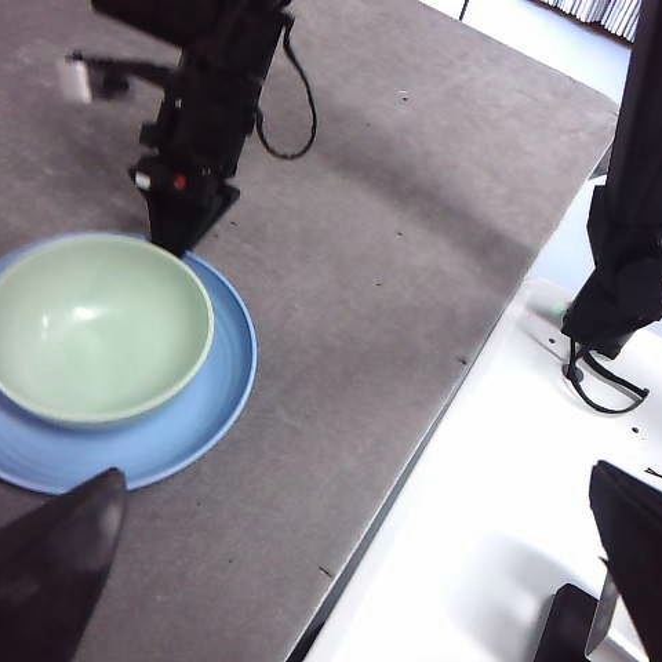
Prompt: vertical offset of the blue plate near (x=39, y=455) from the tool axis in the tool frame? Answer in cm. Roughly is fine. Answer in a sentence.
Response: Move 14 centimetres down.

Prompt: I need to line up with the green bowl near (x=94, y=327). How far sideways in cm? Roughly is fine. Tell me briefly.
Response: Roughly 19 centimetres left for the green bowl.

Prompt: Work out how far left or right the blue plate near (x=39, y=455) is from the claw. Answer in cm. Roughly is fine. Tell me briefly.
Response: Roughly 20 centimetres left for the blue plate.

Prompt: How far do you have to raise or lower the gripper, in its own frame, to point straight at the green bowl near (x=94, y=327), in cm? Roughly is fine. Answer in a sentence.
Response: The gripper should go 9 centimetres down.

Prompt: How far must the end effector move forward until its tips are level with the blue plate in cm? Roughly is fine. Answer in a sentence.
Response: I'd say 24 centimetres.

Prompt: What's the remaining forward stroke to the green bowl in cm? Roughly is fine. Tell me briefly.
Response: 32 centimetres or so.

